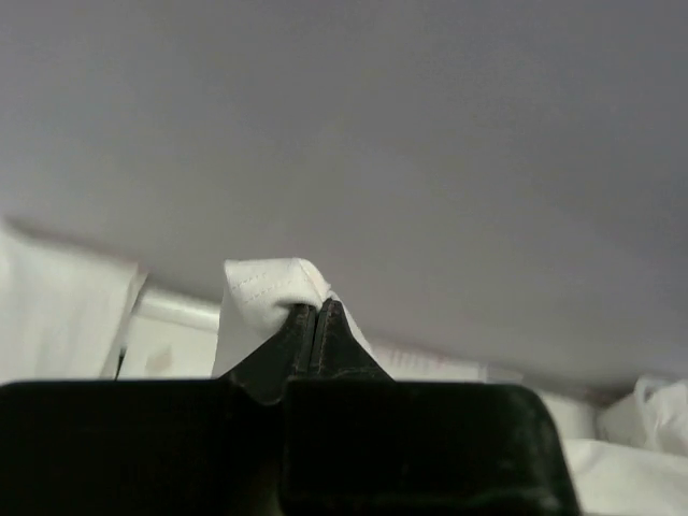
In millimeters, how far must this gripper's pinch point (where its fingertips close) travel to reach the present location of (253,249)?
245

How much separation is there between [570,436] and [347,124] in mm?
629

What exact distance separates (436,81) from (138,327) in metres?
0.40

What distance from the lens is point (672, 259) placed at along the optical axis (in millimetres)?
348

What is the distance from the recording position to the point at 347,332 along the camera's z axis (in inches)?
4.31

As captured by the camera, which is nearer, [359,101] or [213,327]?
[359,101]

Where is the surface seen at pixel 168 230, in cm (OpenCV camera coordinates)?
(-14.6, -2.7, 36.7)

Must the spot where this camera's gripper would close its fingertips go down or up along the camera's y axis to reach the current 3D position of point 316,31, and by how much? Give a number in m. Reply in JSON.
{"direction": "up", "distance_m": 0.131}

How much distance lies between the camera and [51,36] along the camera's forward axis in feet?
0.72

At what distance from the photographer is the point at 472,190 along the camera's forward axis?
11.63 inches

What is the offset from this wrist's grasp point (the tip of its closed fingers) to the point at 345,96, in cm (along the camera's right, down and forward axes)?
(1.1, -11.1, 8.9)

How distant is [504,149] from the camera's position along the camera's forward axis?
10.32 inches

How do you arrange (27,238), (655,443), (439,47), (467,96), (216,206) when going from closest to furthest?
(439,47)
(467,96)
(216,206)
(27,238)
(655,443)

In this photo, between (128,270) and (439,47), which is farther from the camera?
(128,270)

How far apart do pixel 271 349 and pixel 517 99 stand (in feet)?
0.68

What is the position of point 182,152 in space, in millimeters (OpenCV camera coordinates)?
(-104, -75, 285)

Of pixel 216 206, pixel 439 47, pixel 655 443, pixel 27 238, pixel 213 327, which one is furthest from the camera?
pixel 655 443

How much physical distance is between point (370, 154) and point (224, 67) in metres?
0.10

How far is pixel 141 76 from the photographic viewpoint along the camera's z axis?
0.775ft

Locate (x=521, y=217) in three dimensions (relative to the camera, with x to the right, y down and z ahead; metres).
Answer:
(0.140, -0.033, 0.316)

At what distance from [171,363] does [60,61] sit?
1.046 feet

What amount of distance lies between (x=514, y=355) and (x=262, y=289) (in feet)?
1.64

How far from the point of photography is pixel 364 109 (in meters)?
0.24

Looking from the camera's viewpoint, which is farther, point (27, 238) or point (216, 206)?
point (27, 238)

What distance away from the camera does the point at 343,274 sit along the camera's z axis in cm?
40.8

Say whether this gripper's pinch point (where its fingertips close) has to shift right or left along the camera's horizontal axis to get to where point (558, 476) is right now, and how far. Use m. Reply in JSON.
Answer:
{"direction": "right", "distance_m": 0.021}

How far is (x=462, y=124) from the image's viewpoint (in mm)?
248
